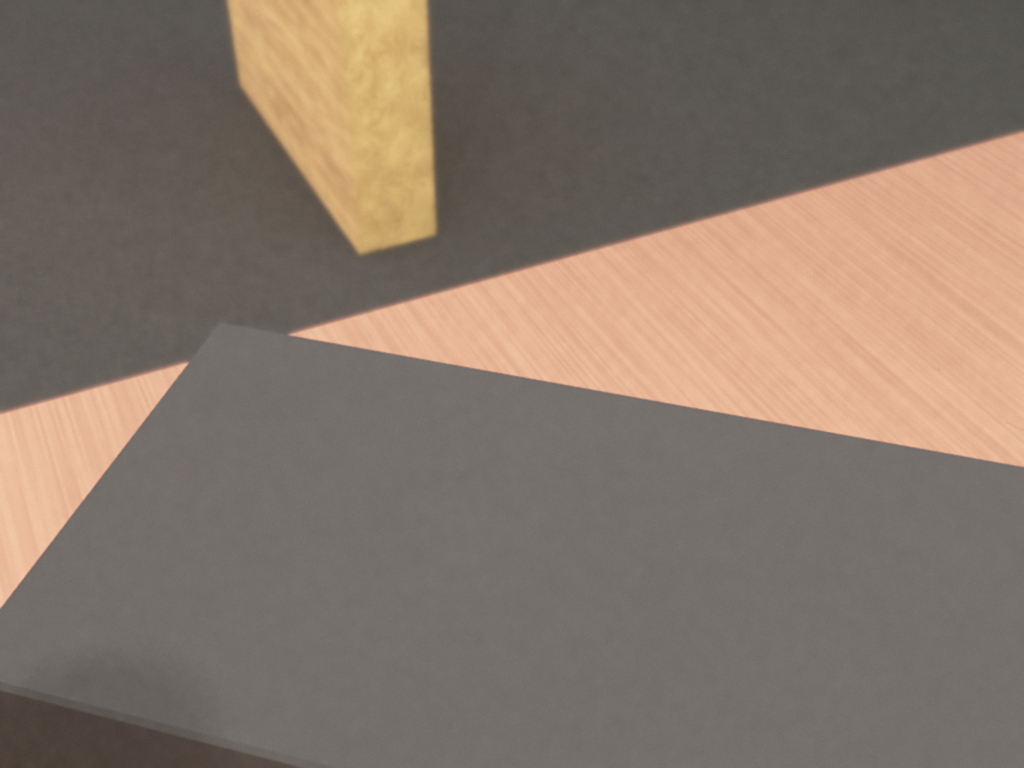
Point 396,301 sits 1.55 m from the camera.
Point 282,752 sits 0.16 m from the camera.
Point 115,291 sits 1.56 m from the camera.
Point 187,349 sits 1.47 m from the camera.
